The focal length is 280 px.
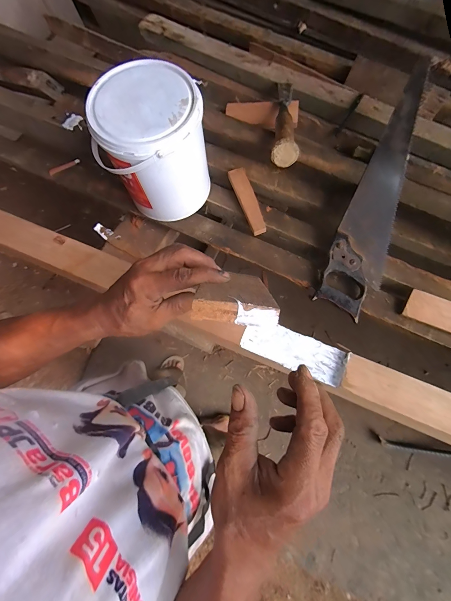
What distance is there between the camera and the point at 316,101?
0.61 metres

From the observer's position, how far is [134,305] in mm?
295

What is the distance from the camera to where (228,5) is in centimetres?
68.6

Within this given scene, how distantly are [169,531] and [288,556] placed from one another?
116.9 centimetres

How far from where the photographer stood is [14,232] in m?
0.49

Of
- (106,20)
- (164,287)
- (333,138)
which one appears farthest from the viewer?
(106,20)

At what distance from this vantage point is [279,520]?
0.626ft

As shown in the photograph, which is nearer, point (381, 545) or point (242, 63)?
point (242, 63)

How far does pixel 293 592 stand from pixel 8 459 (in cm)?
137.9

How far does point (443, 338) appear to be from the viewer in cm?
50.6

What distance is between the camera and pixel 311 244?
0.56m

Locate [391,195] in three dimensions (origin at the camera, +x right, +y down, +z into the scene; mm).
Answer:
(304, -191, 511)

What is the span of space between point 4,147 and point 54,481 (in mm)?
772

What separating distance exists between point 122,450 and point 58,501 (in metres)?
0.13

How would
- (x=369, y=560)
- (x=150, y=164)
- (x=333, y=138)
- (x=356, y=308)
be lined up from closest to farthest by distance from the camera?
(x=150, y=164), (x=356, y=308), (x=333, y=138), (x=369, y=560)

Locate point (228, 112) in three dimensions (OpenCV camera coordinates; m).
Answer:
(0.007, -0.401, 0.598)

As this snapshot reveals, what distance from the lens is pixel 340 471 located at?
118.3cm

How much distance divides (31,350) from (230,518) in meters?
0.28

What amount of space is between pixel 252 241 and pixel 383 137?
0.976 ft

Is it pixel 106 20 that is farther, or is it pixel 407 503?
pixel 407 503

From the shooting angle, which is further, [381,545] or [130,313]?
[381,545]

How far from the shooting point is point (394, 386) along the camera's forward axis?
401 mm

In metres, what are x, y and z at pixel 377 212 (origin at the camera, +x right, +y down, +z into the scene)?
(0.280, -0.163, 0.518)
